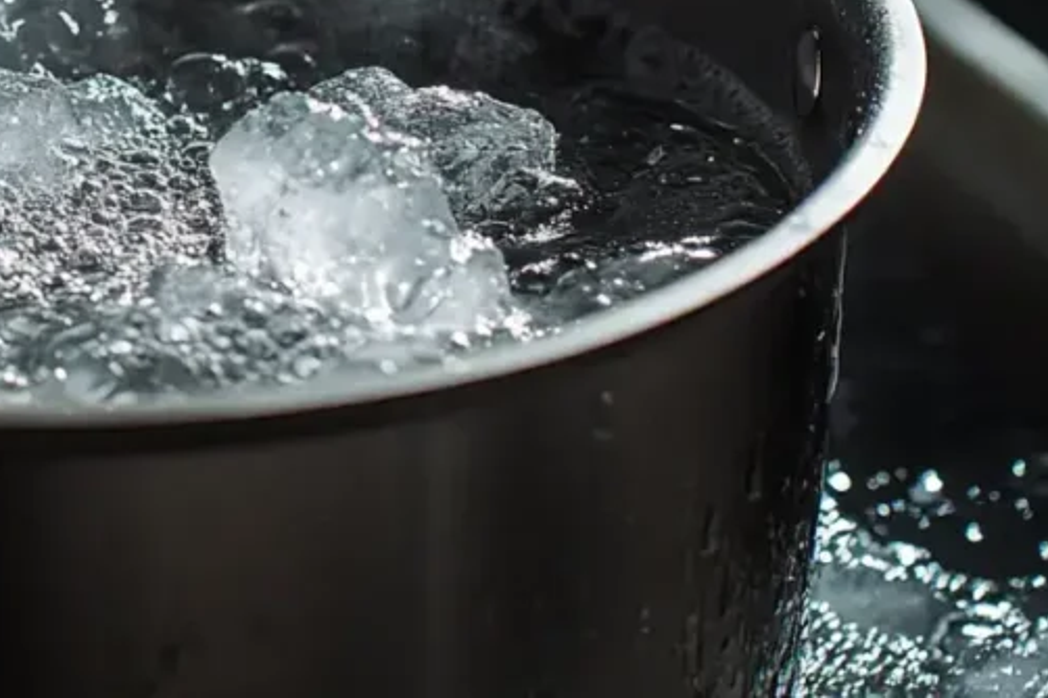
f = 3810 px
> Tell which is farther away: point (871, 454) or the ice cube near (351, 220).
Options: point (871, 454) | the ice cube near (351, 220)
point (871, 454)
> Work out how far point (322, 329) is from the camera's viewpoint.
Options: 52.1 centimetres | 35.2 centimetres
52.1 centimetres
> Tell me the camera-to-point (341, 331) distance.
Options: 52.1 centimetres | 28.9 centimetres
52.1 centimetres
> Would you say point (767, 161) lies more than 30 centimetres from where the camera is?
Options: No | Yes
Yes
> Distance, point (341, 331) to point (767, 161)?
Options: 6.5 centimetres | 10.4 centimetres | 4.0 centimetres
10.4 centimetres
